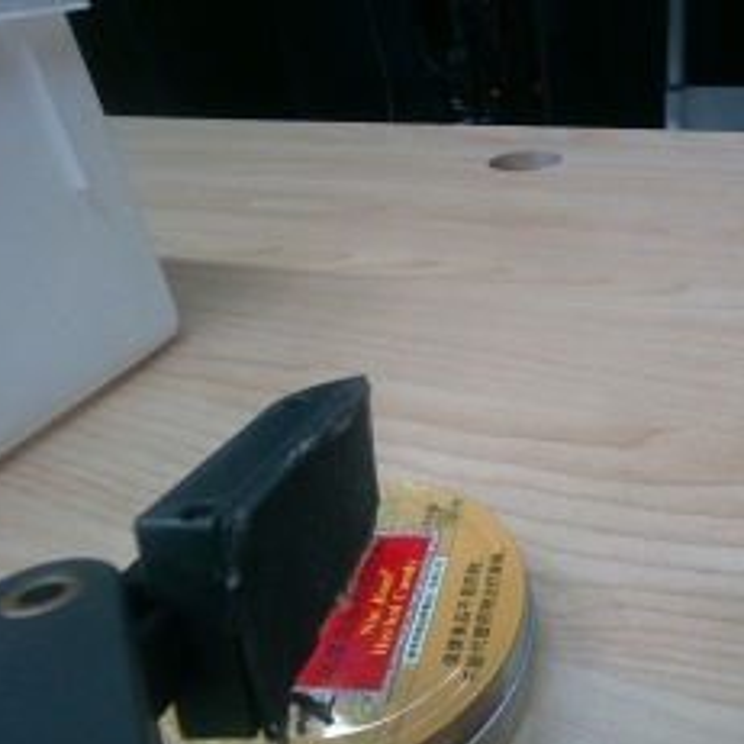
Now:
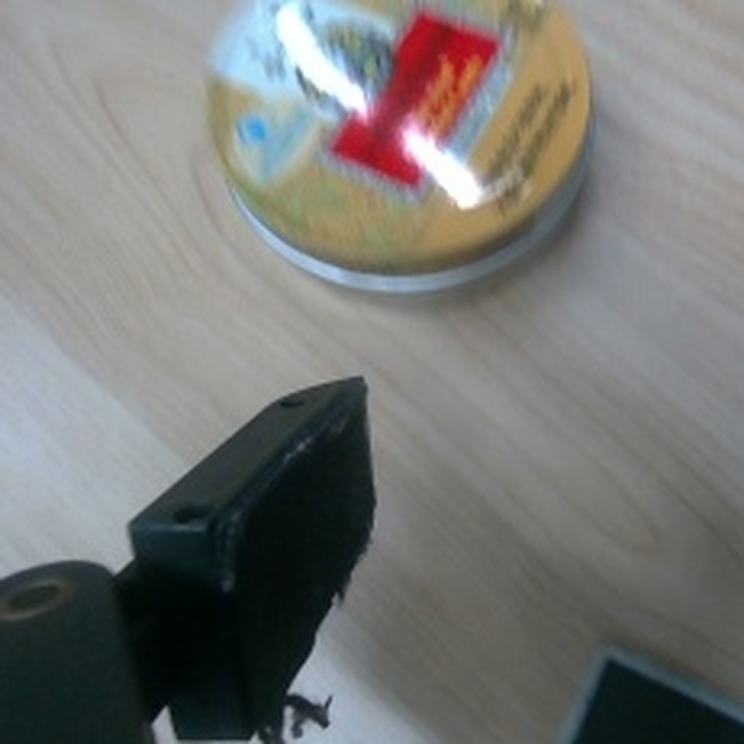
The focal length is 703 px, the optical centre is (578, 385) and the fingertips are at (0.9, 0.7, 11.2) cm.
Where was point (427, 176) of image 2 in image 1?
[388, 673]
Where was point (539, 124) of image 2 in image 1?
[482, 594]
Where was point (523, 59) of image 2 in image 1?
[451, 545]
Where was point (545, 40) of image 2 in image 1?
[466, 523]
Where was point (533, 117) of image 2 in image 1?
[475, 590]
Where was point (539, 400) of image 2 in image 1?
out of view
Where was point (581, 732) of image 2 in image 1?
out of view
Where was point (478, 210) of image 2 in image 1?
[445, 689]
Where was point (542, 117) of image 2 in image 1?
[483, 587]
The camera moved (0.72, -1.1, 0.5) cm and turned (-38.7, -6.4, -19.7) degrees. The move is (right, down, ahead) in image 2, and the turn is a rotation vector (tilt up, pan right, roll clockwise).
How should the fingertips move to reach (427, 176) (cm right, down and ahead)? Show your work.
Same point in image 1: (388, 673)
Lens distortion: small
Corrected for the turn = (388, 673) rotated by (38.7, 6.4, 19.7) degrees = (473, 120)
Parallax in y = 120 - 176 = -56 px
Pixels from centre = 120 - 385 = -265 px
Depth = (focal length × move down - pixels from centre × move ahead) / parallax = (703 × (-1.1) - (-265) × 0.5) / (-56) = (-773.3 - (-132.5)) / (-56) = -640.8 / (-56) = 11.4 cm
Right of the camera = (x - centre x) × depth / focal length = (427 - 578) × 11.4 / 703 = -2.4 cm
Down from the camera = (y - centre y) × depth / focal length = (176 - 385) × 11.4 / 703 = -3.4 cm
From the fingertips = (right, down, depth) - fingertips = (-2.4, -3.4, 11.4) - (0.9, 0.7, 11.2) = (-3.3, -4.1, 0.2) cm
Between the fingers? no
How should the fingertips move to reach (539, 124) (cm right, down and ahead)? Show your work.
Same point in image 1: (482, 594)
Lens distortion: small
Corrected for the turn = (482, 594) rotated by (38.7, 6.4, 19.7) degrees = (579, 75)
Parallax in y = 75 - 124 = -49 px
Pixels from centre = 75 - 385 = -310 px
Depth = (focal length × move down - pixels from centre × move ahead) / parallax = (703 × (-1.1) - (-310) × 0.5) / (-49) = (-773.3 - (-155)) / (-49) = -618.3 / (-49) = 12.6 cm
Right of the camera = (x - centre x) × depth / focal length = (539 - 578) × 12.6 / 703 = -0.7 cm
Down from the camera = (y - centre y) × depth / focal length = (124 - 385) × 12.6 / 703 = -4.7 cm
From the fingertips = (right, down, depth) - fingertips = (-0.7, -4.7, 12.6) - (0.9, 0.7, 11.2) = (-1.6, -5.4, 1.4) cm
Between the fingers? no
